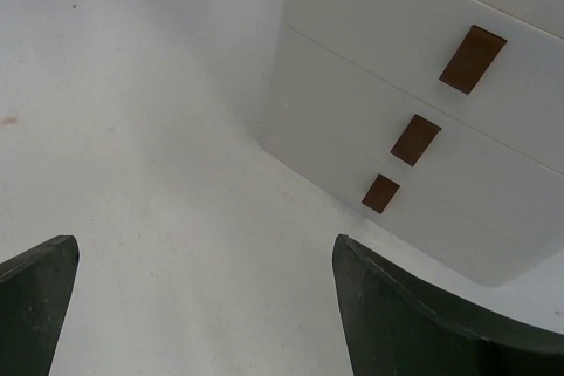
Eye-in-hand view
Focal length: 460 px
fingertips to the bottom drawer at 440,231, forward component along the gripper's pointing direction only? Answer in inches. 5.5 inches.
For alignment with the bottom drawer at 440,231, is a rightward move of the end effector required? Yes or no? Yes.
